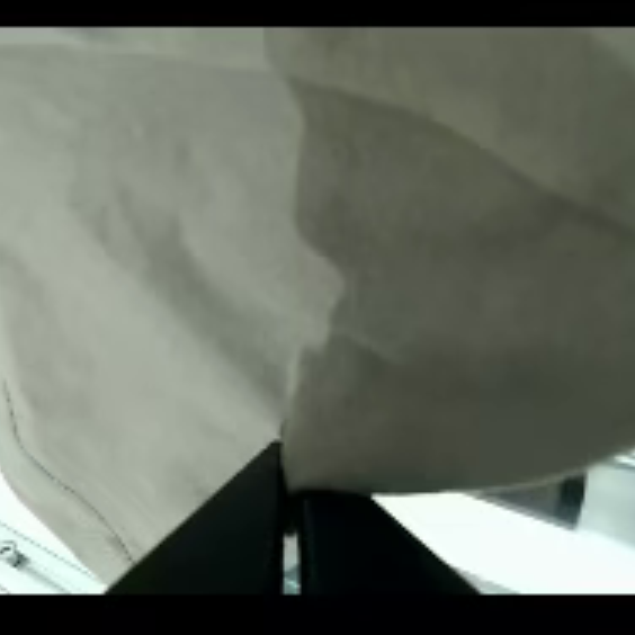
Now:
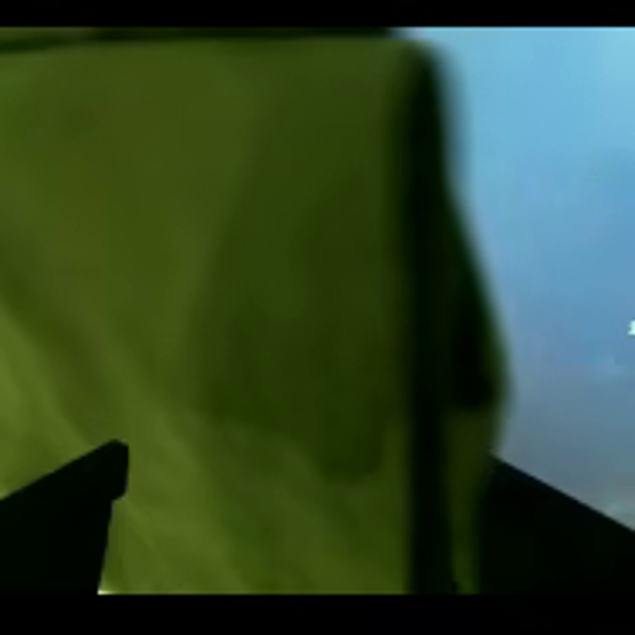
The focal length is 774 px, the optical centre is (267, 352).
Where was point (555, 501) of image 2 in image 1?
on the gripper
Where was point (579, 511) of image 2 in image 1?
on the gripper
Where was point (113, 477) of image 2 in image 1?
on the gripper
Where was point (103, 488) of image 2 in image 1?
on the gripper
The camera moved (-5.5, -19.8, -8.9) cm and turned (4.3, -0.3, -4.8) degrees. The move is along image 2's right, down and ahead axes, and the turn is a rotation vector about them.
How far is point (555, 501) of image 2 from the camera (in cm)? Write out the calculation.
Match in image 1: it moves with the camera, so can't triangulate
Estimated depth ~ 13.6 cm
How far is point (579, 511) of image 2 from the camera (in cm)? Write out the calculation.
Match in image 1: it moves with the camera, so can't triangulate
Estimated depth ~ 13.3 cm
